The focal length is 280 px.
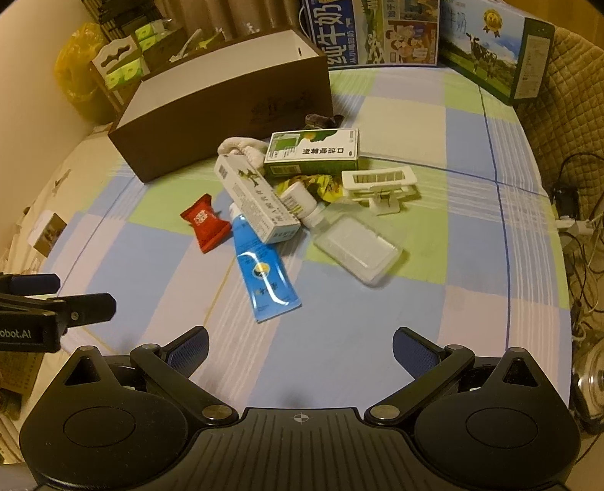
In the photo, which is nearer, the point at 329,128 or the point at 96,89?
the point at 329,128

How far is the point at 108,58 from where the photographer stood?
1.067 metres

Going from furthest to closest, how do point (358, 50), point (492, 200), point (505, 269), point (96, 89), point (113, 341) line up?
point (96, 89) > point (358, 50) > point (492, 200) > point (113, 341) > point (505, 269)

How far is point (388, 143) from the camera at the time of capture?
0.387 meters

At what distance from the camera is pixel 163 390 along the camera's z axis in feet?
0.203

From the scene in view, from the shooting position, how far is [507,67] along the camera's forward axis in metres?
0.357

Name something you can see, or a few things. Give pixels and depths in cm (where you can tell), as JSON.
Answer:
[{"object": "clear plastic case", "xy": [357, 251]}, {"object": "small white bottle", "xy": [302, 205], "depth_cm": 29.9}]

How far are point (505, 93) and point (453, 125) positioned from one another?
187mm

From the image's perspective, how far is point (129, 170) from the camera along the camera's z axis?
1.571ft

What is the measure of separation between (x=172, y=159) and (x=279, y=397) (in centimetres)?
38.5

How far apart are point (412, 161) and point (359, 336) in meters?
0.248

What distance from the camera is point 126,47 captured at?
113.9cm

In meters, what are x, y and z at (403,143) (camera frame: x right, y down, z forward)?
(0.147, -0.150, 0.383)

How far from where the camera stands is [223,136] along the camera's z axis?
412mm

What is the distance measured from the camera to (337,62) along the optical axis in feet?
1.738

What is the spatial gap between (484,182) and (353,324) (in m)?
0.264

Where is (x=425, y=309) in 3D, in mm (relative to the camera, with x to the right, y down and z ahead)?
(117, 60, 250)

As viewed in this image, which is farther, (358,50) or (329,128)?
(358,50)
